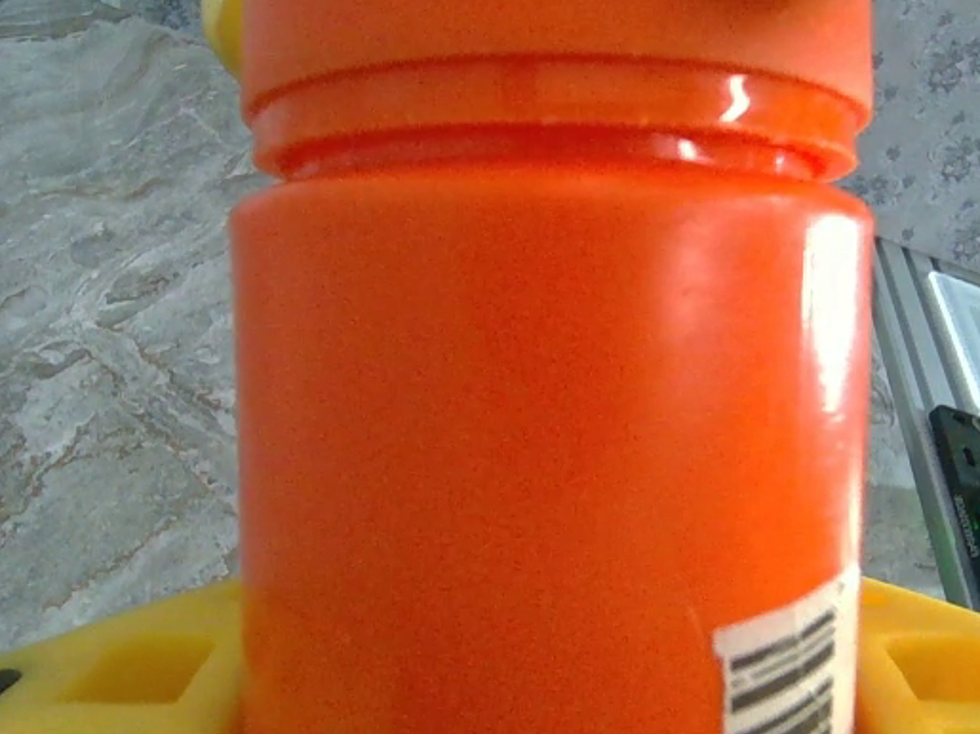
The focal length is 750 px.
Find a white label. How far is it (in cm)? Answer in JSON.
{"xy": [788, 660], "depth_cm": 5.3}
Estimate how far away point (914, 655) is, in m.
0.07
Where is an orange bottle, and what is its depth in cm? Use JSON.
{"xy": [552, 272], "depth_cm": 4.7}
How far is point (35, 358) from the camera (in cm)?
35.3
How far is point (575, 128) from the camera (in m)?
0.05
